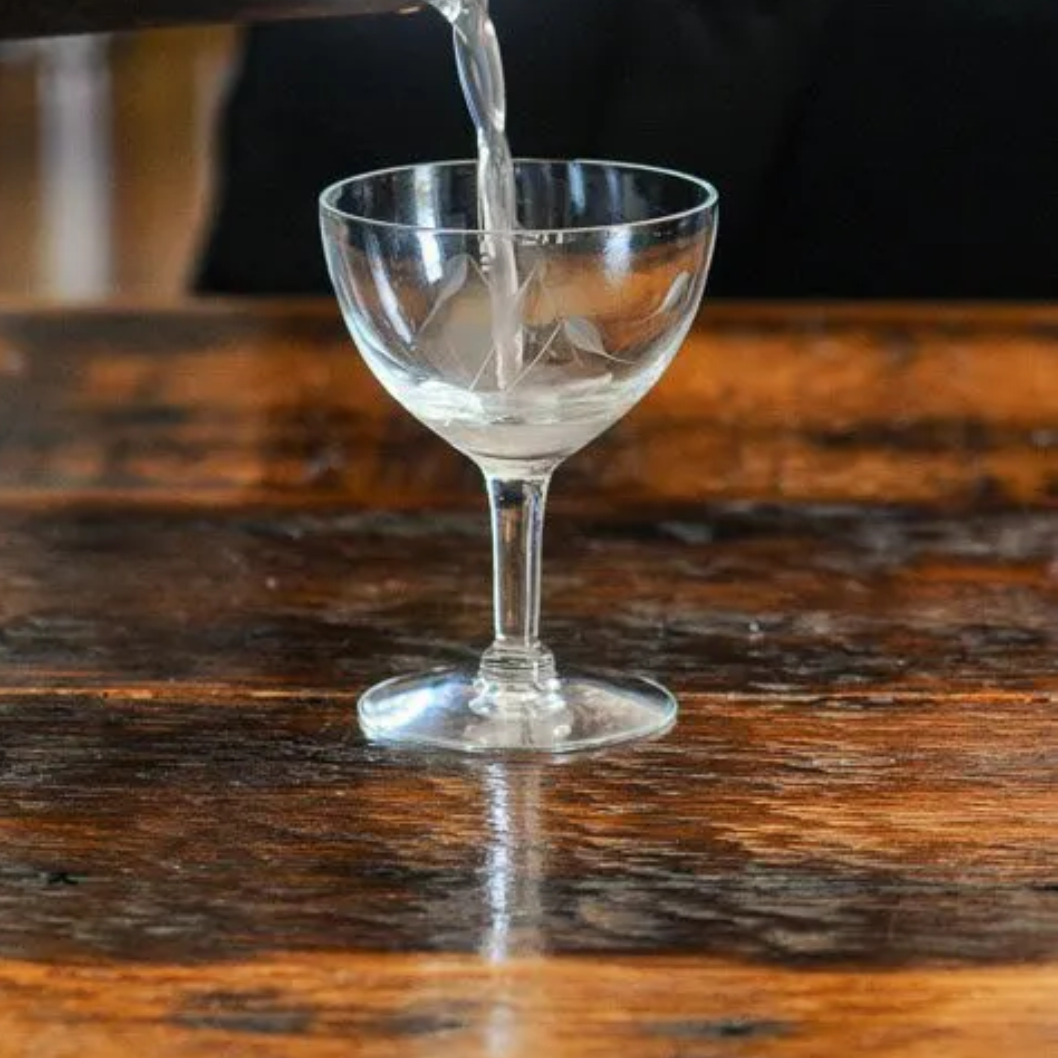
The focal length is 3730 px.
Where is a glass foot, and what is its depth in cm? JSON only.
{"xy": [514, 715], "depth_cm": 76.4}
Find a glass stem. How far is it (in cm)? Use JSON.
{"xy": [516, 597], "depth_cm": 78.5}
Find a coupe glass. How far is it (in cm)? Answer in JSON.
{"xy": [518, 393], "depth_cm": 76.2}
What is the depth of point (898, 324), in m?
1.029
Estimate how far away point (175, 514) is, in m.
0.895
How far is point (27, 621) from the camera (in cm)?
81.7
